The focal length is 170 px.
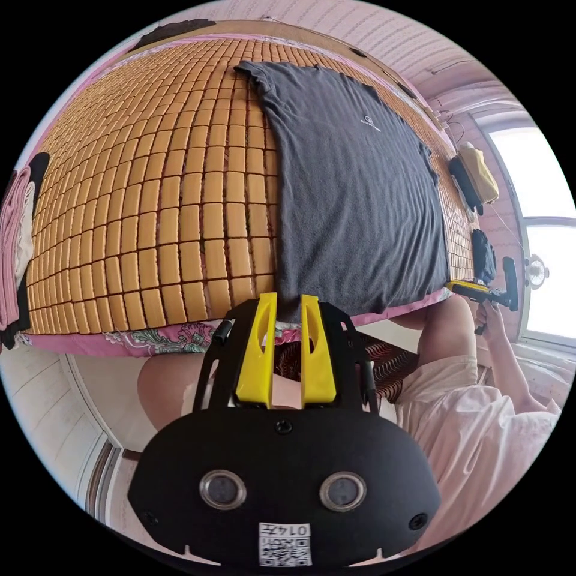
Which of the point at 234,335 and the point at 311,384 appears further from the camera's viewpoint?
the point at 234,335

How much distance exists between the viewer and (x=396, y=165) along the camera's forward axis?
0.740ft

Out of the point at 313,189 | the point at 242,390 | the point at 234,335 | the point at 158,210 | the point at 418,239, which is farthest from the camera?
the point at 418,239

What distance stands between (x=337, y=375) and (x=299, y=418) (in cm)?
2.7

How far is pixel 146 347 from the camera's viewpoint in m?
0.141

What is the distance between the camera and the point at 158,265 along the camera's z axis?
0.408ft

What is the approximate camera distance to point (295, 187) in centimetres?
16.1

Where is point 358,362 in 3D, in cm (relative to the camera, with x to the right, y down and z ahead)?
(3.3, 3.3, 7.4)

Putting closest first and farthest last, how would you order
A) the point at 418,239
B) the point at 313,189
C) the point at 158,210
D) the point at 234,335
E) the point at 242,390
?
the point at 242,390
the point at 234,335
the point at 158,210
the point at 313,189
the point at 418,239

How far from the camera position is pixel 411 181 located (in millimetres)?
242

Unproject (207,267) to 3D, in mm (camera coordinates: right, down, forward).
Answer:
(-73, -24, 139)

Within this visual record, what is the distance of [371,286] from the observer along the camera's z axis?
20.3 centimetres

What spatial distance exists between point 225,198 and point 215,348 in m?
0.137

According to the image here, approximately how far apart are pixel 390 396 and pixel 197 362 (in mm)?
355

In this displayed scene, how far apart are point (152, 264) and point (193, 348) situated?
3.85 inches

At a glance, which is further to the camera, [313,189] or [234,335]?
[313,189]

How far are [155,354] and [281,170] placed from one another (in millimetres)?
256

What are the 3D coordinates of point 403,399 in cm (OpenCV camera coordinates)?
(22.7, 21.1, 25.2)

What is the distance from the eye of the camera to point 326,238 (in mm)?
177

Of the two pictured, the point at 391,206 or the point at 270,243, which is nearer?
the point at 270,243

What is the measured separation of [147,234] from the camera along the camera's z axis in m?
0.117

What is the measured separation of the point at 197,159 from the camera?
123 mm

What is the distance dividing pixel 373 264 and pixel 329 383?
182 mm
